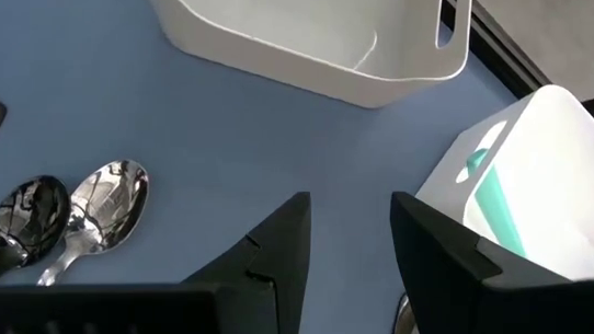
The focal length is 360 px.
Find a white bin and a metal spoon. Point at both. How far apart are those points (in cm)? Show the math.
White bin: pixel (321, 21), depth ≈ 28.2 cm
Metal spoon: pixel (110, 197), depth ≈ 19.7 cm
Difference across the image ≈ 17.3 cm
Depth difference = 28.2 - 19.7 = 8.5 cm
Total distance = sqrt(difference across the image^2 + depth difference^2) = sqrt(17.3^2 + 8.5^2) = 19.3 cm
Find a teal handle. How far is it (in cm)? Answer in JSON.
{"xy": [489, 195], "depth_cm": 24.4}
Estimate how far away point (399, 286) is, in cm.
26.0
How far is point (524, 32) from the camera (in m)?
1.61
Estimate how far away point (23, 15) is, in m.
0.22
